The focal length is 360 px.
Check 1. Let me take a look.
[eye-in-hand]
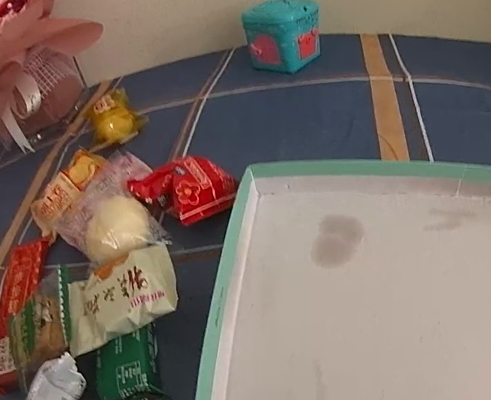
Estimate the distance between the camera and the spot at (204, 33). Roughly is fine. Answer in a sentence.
The spot at (204, 33) sits 54 cm from the camera.
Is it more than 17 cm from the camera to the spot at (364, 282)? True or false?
true
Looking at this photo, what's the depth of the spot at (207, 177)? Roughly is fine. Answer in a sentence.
From the viewpoint of this photo, the spot at (207, 177) is 29 cm away.
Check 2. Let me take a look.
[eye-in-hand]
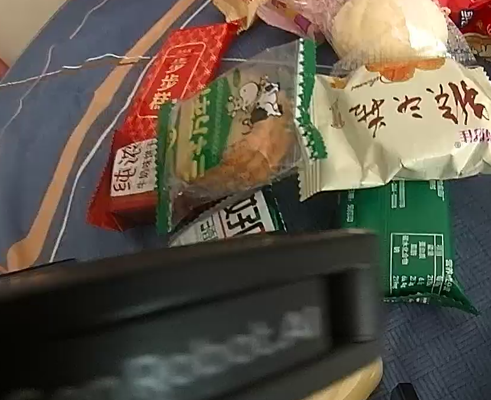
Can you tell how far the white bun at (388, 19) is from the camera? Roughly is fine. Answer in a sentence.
The range from the camera to the white bun at (388, 19) is 14 cm.
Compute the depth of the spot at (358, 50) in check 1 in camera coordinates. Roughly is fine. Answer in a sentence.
The spot at (358, 50) in check 1 sits 46 cm from the camera.
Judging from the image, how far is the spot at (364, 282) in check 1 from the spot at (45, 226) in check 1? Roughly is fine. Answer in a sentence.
The spot at (45, 226) in check 1 lies at a distance from the spot at (364, 282) in check 1 of about 31 cm.
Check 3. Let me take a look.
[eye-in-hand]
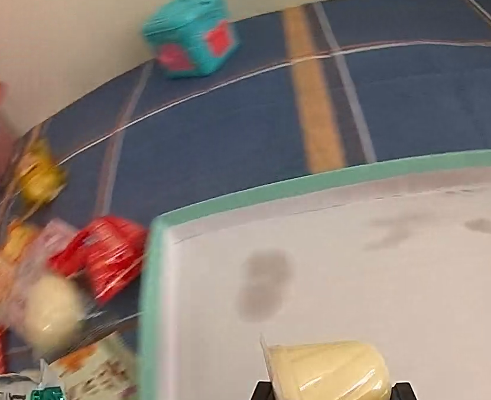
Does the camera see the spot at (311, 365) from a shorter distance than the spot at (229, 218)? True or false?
true
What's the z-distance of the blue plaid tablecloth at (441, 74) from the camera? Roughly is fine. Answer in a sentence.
As far as I can tell, the blue plaid tablecloth at (441, 74) is 28 cm from the camera.
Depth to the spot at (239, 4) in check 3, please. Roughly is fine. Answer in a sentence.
The estimated depth of the spot at (239, 4) in check 3 from the camera is 46 cm.
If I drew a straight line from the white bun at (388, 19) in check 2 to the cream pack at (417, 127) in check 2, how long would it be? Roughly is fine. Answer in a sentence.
The straight-line distance between the white bun at (388, 19) in check 2 and the cream pack at (417, 127) in check 2 is 7 cm.
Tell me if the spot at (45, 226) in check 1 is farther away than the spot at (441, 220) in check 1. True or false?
true
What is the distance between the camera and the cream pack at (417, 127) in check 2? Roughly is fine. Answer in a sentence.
The distance from the camera to the cream pack at (417, 127) in check 2 comes out to 11 cm.
